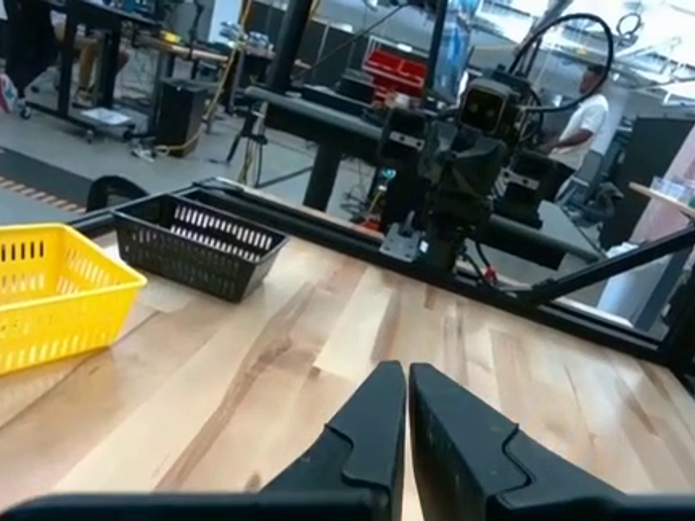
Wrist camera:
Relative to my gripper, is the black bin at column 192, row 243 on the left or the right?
Left.

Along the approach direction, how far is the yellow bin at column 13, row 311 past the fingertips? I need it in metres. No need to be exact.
0.18 metres.

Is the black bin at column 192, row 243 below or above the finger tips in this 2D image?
Above.

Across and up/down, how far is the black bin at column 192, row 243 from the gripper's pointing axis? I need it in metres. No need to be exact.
Left by 0.17 metres, down by 0.07 metres.

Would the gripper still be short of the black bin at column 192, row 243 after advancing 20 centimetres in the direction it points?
Yep.

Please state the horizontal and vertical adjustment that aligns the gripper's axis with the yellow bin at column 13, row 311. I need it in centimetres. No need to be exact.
Left by 21 centimetres, down by 6 centimetres.

